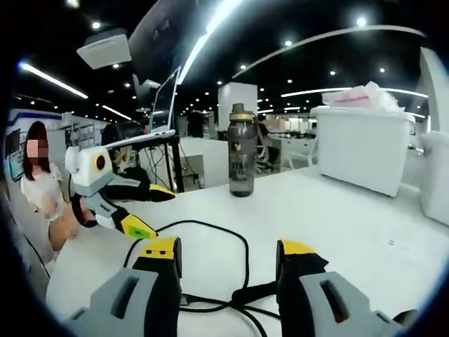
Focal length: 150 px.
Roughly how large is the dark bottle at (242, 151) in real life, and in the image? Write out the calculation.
True size ≈ 24.3 cm
Edge pixels: (242, 104), (242, 196)
Size in pixels = 196 − 104 = 92 px
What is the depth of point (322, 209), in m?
0.300
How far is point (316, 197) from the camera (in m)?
0.362
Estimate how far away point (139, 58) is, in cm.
53.0
